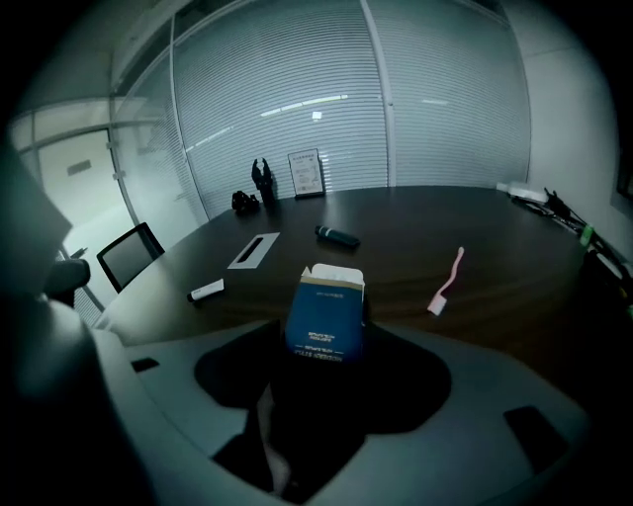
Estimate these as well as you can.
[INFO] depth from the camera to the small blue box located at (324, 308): 9.7 centimetres.
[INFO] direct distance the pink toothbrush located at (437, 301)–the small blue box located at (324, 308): 17.1 centimetres.
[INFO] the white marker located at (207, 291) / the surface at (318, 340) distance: 26.2 centimetres.
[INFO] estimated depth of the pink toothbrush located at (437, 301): 16.3 centimetres.
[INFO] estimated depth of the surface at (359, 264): 26.3 centimetres.
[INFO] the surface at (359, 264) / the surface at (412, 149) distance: 81.8 centimetres.
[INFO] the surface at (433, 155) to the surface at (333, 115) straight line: 59.3 centimetres.
